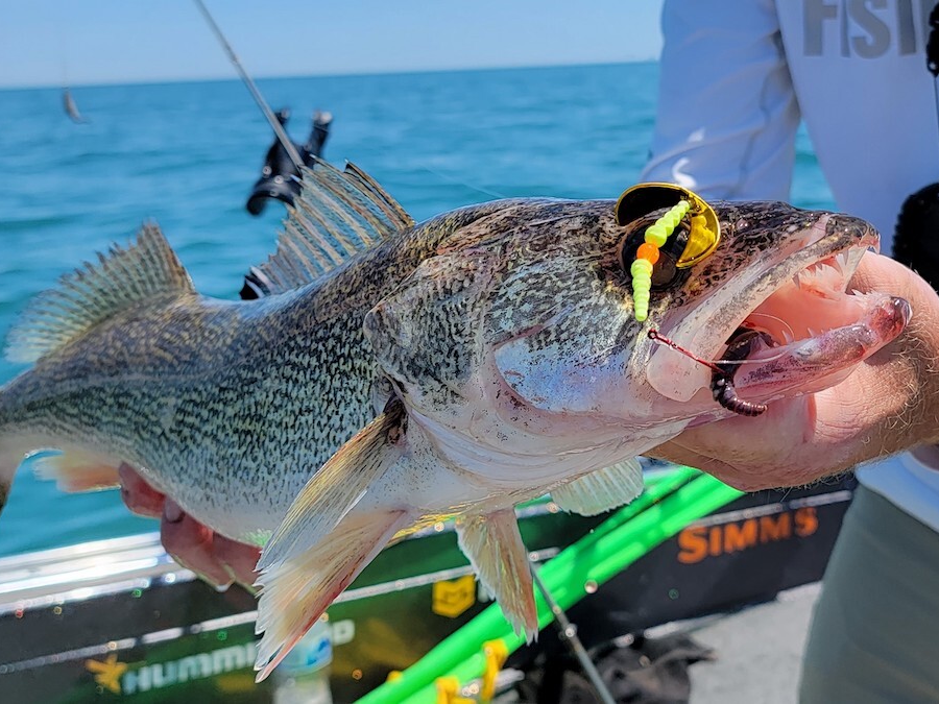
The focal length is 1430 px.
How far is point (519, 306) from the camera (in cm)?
48.6
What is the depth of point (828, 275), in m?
0.441
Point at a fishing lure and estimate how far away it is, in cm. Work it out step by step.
Location: (666, 233)
Endpoints: (637, 319), (681, 187)
Apparent size = √((681 − 637)² + (319 − 187)²) = 139 px
Real size ≈ 4.4 cm
Distance = focal length × real size ÷ apparent size = 1430 × 4.4 ÷ 139 = 45.3 cm
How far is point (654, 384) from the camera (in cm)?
44.4
